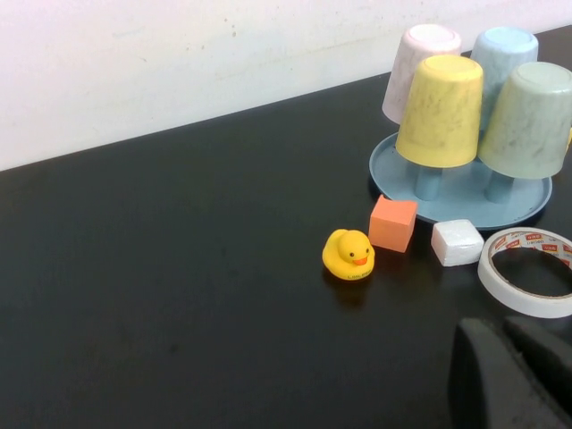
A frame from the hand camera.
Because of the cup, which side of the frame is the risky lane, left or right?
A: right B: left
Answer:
A
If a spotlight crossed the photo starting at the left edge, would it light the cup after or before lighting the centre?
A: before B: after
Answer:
B
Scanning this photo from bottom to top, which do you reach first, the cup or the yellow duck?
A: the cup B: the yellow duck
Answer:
B
